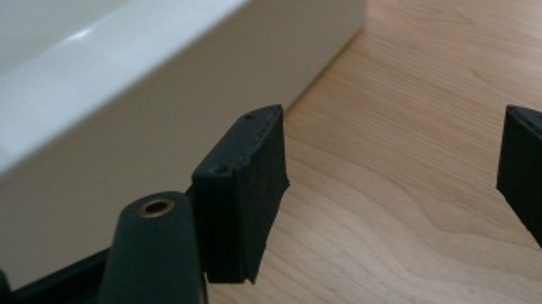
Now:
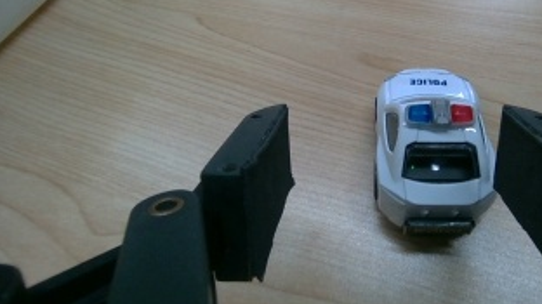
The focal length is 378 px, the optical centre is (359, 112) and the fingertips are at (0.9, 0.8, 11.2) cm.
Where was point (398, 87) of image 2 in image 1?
out of view
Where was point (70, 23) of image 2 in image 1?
[369, 59]
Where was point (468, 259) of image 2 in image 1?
out of view
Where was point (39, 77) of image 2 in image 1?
[358, 97]
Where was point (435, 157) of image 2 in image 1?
out of view
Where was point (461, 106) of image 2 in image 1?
out of view
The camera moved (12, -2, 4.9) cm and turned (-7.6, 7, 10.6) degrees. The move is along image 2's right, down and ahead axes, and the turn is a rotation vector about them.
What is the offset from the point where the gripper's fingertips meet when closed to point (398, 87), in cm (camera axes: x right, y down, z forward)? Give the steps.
In image 1: out of view, so can't triangulate
Estimated depth: about 14.5 cm
Right of the camera = (x - centre x) * depth / focal length = (398 - 359) * 14.5 / 378 = 1.5 cm
Down from the camera = (y - centre y) * depth / focal length = (87 - 112) * 14.5 / 378 = -1.0 cm
From the fingertips = (right, down, depth) - fingertips = (1.5, -1.0, 14.5) - (0.9, 0.8, 11.2) = (0.6, -1.8, 3.3) cm
Between the fingers? no
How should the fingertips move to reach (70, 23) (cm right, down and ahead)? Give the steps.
In image 1: (369, 59)
Lens distortion: small
Without the rotation = (369, 59) rotated by (7.6, -7, -10.6) degrees = (307, 10)
Shift in x = 307 - 70 = 237 px
Pixels from centre = 307 - 359 = -52 px
Depth = (focal length * move right - pixels from centre * move ahead) / shift = (378 * 12 - (-52) * 4.9) / 237 = (4536 - (-254.8)) / 237 = 4790.8 / 237 = 20.2 cm
Right of the camera: about -15.6 cm
Down from the camera: about -4.8 cm
From the fingertips = (right, down, depth) - fingertips = (-15.6, -4.8, 20.2) - (0.9, 0.8, 11.2) = (-16.5, -5.6, 9.0) cm
Between the fingers? no
